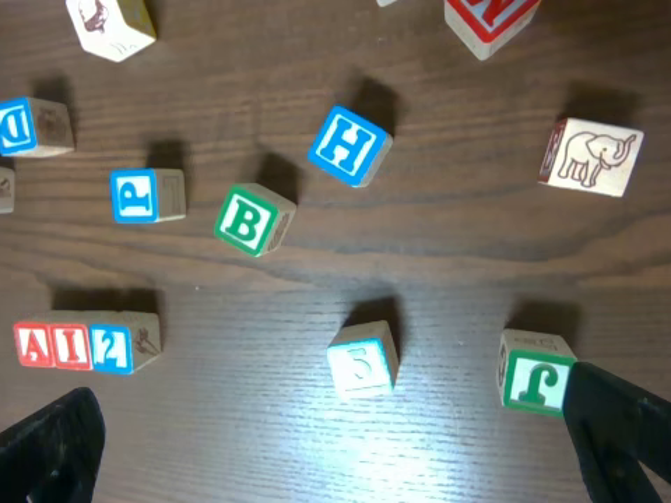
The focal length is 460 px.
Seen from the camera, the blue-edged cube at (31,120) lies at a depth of 267 millimeters.
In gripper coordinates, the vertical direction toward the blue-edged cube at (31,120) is up.
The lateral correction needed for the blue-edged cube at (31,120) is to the left.
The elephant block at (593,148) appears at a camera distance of 192 millimeters.
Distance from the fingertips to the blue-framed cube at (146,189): 198 millimeters.
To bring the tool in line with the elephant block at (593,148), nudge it right.
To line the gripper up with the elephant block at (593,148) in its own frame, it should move 116 millimeters to the right and 31 millimeters up.
